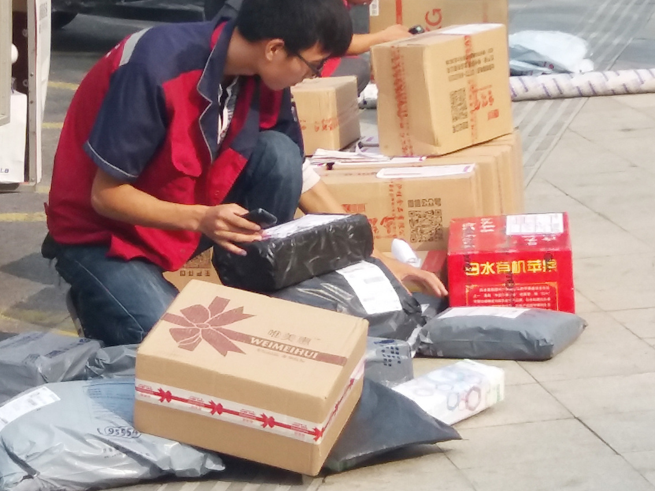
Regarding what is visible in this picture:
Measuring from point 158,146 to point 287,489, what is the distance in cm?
124

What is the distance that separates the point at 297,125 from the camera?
803 cm

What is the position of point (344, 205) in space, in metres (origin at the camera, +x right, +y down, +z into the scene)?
(0.06, -0.15, 9.23)

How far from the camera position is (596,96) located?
15110 millimetres

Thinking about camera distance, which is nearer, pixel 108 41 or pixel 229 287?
pixel 229 287

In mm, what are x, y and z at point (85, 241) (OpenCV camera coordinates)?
(-734, -11, 7446)

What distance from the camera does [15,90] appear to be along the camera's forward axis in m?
9.60

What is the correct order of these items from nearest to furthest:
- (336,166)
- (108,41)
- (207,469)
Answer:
(207,469) → (336,166) → (108,41)

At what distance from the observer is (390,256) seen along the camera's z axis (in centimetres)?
896

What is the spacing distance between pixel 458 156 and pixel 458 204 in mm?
619

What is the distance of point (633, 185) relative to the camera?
11677mm

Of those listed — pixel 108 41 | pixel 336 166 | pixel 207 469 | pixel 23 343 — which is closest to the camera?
pixel 207 469

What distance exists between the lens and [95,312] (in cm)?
746

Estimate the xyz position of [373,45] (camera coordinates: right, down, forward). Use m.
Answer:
(0.19, -0.85, 10.40)

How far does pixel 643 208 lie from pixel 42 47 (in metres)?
2.95

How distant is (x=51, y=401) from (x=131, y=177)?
0.75 metres

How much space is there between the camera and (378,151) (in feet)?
34.6

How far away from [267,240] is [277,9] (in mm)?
851

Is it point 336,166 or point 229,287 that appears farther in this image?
point 336,166

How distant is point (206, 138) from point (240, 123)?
34cm

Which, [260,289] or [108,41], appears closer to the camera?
[260,289]

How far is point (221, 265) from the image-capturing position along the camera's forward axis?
7.33 m

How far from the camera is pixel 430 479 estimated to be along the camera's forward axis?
6.40 meters
